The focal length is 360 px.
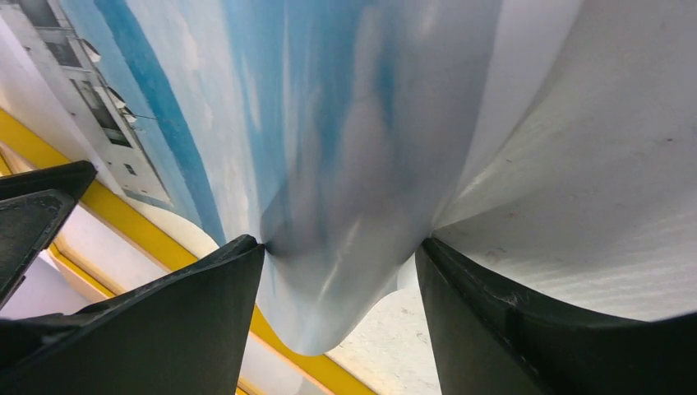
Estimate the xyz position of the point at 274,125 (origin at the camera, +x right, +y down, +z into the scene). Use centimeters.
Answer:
(-2.8, -2.9, 14.3)

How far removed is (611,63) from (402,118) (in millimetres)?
54

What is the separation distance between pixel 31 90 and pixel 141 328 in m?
0.27

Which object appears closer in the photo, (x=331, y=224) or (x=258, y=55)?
(x=258, y=55)

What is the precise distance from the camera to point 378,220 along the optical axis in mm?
141

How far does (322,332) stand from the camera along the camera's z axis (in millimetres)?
193

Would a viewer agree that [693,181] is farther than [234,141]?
No

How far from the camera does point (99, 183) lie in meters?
0.29

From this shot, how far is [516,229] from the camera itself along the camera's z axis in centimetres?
12.4

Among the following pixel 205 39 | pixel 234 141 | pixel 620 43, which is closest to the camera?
pixel 620 43

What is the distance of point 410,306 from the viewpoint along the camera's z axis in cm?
18.7

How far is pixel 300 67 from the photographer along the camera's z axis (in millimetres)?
118

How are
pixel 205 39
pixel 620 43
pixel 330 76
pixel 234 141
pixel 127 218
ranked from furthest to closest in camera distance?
pixel 127 218 > pixel 234 141 > pixel 205 39 > pixel 330 76 > pixel 620 43

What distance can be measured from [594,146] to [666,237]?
0.04 metres

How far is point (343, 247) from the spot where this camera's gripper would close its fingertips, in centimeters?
0.6

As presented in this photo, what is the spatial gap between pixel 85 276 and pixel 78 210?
0.783 ft

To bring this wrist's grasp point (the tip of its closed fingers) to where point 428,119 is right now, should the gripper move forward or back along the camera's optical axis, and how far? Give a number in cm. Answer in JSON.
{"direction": "back", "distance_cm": 4.0}

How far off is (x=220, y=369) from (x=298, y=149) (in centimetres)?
8.2

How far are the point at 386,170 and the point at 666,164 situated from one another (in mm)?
77

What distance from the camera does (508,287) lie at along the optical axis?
0.09 meters

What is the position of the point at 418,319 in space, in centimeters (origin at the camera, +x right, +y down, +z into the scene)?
(3.9, 6.6, 19.2)

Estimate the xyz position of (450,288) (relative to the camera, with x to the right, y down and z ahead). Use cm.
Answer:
(3.0, 2.6, 10.1)

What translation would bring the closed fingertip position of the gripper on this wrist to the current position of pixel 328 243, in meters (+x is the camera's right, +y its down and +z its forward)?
(-0.005, 0.002, 0.006)

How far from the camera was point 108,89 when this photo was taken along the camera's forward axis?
19.2cm

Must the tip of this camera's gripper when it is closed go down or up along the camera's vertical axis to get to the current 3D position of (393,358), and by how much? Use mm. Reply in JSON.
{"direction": "down", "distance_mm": 90}

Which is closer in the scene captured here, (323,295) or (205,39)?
(205,39)

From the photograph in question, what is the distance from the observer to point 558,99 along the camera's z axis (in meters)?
0.09
